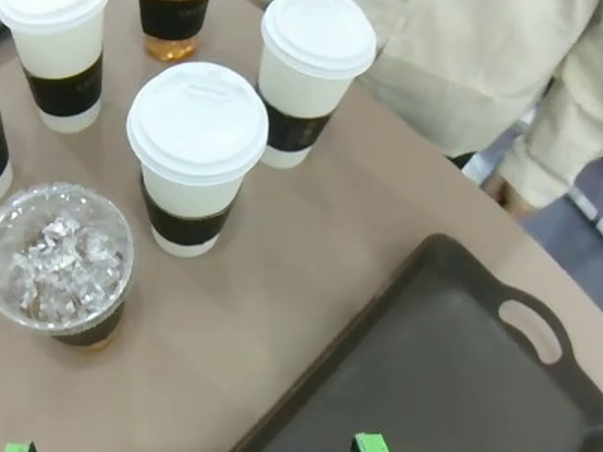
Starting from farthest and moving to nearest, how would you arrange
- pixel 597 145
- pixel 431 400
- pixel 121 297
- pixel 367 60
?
pixel 597 145 → pixel 431 400 → pixel 367 60 → pixel 121 297

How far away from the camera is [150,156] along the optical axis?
32.1 centimetres

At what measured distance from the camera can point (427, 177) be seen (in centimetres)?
57.0

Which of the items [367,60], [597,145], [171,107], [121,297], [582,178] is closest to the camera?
[121,297]

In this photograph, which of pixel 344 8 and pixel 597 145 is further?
pixel 597 145

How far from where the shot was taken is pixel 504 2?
1.528 feet

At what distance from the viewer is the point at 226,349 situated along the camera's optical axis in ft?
1.432

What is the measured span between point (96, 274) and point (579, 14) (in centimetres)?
47.7

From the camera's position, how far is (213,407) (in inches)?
16.24

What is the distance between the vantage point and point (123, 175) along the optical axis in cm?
48.4

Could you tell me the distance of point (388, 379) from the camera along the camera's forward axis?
1.501 ft

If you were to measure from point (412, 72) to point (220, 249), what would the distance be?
296 millimetres

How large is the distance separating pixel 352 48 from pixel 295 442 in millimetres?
311

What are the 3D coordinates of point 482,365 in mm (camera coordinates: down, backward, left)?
(129, -487, -174)

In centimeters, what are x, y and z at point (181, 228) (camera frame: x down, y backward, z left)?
(0.1, -40.1, 8.9)

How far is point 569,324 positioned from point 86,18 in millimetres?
548

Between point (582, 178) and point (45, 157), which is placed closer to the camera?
point (45, 157)

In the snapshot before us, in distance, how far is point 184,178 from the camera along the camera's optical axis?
325 mm

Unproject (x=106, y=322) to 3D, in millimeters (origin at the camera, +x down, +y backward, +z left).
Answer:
(63, -343, 130)

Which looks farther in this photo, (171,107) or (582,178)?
(582,178)

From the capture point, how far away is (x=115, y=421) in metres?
0.388

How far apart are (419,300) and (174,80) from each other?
29.9 centimetres

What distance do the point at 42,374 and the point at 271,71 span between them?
0.995 ft
